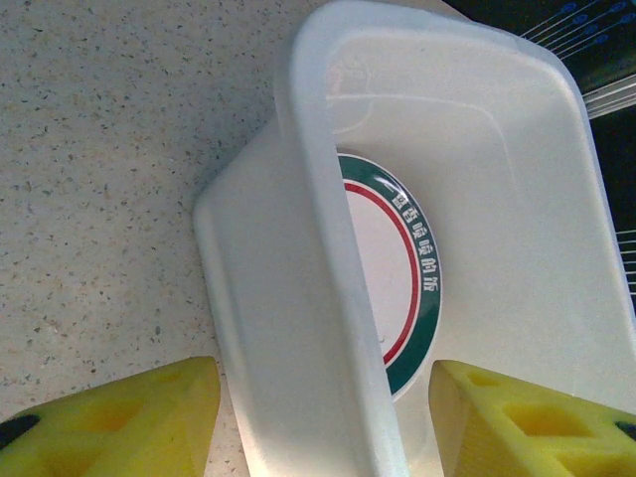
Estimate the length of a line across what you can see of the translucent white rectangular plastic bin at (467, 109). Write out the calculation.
Real size ≈ 26.2 cm
Edge pixels: (206, 281), (603, 189)
Size in pixels = √((603 − 206)² + (281 − 189)²) = 408 px
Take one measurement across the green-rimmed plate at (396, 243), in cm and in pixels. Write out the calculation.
Real size ≈ 15.6 cm
Edge pixels: (379, 166), (422, 361)
Size in pixels = √((422 − 379)² + (361 − 166)²) = 200 px
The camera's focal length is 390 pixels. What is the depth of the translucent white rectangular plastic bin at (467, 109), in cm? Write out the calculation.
Distance from the camera = focal length × real size / size in pixels = 390 × 26.2 / 408 = 25.0 cm
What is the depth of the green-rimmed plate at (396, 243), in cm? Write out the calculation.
Distance from the camera = focal length × real size / size in pixels = 390 × 15.6 / 200 = 30.4 cm
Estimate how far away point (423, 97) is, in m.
0.23
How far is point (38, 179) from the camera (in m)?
0.22
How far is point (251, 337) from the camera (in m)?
0.21
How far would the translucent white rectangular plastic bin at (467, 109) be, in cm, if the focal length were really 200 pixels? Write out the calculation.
Distance from the camera = focal length × real size / size in pixels = 200 × 26.2 / 408 = 12.8 cm
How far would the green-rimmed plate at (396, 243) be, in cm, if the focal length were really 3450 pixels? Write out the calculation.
Distance from the camera = focal length × real size / size in pixels = 3450 × 15.6 / 200 = 269.1 cm
